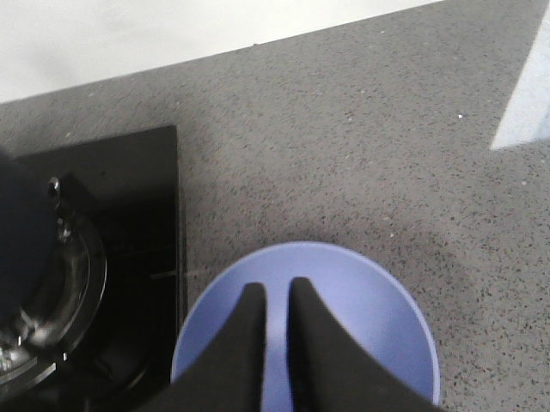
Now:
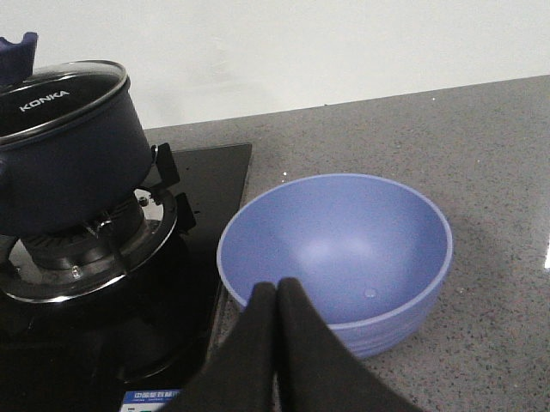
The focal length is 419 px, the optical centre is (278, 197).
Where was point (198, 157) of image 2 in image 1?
[112, 151]
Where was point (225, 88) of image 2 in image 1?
[123, 38]
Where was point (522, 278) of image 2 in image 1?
[494, 324]
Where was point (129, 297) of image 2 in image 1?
[77, 393]
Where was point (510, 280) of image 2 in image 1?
[482, 327]
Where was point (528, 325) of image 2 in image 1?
[501, 389]
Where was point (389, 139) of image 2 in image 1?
[339, 107]
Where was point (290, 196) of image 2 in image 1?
[244, 272]
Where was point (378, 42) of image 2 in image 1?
out of view
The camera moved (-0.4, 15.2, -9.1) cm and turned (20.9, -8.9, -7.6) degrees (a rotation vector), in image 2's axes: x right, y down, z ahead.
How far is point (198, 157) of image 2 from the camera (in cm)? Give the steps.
Same point in image 1: (112, 151)
Lens distortion: small
Without the rotation = (112, 151) rotated by (-20.9, 8.9, 7.6) degrees = (179, 288)
Parallax in y = 288 - 157 = 131 px
Pixels from centre = 288 - 197 = 91 px
Depth = (focal length × move down - pixels from centre × move ahead) / parallax = (419 × 15.2 - 91 × (-9.1)) / 131 = (6368.8 - (-828.1)) / 131 = 7196.9 / 131 = 54.9 cm
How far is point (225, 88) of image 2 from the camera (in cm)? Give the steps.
Same point in image 1: (123, 38)
Lens distortion: small
Without the rotation = (123, 38) rotated by (-20.9, 8.9, 7.6) degrees = (212, 188)
Parallax in y = 188 - 88 = 100 px
Pixels from centre = 188 - 197 = -9 px
Depth = (focal length × move down - pixels from centre × move ahead) / parallax = (419 × 15.2 - (-9) × (-9.1)) / 100 = (6368.8 - 81.9) / 100 = 6286.9 / 100 = 62.9 cm
